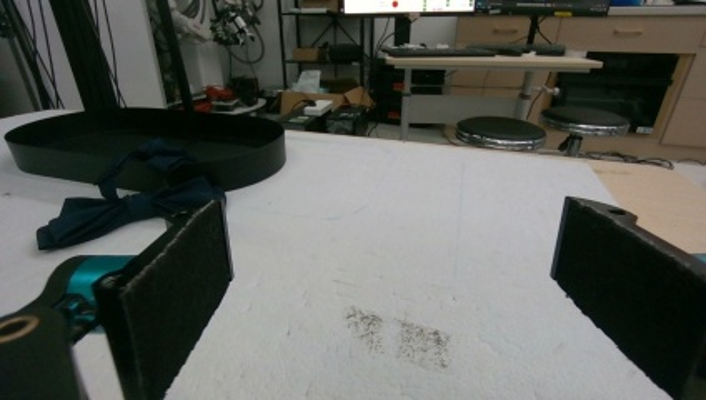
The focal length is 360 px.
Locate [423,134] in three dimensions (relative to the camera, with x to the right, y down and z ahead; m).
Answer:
(0.496, -0.459, 2.488)

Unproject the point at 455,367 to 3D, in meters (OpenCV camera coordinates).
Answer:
(0.044, 0.070, 0.152)

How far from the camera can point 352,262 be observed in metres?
0.219

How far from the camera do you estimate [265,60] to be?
3.328 meters

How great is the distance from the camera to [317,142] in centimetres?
43.7

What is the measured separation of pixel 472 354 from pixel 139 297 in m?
0.142

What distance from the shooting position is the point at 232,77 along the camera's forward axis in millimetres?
3401

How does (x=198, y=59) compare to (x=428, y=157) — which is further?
(x=198, y=59)

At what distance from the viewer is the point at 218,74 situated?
10.476ft

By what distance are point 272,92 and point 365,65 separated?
0.981 meters

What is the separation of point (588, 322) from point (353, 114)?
179.1cm

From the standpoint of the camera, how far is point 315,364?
154mm

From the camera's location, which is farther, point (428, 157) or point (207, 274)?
point (428, 157)

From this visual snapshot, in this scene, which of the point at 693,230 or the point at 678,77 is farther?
the point at 678,77

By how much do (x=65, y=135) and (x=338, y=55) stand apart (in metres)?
2.817

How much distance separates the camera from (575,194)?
0.311 m

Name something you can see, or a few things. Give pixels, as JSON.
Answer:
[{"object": "bow tie", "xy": [125, 207]}, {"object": "tray", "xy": [233, 154]}]

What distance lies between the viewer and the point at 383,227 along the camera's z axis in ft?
0.844
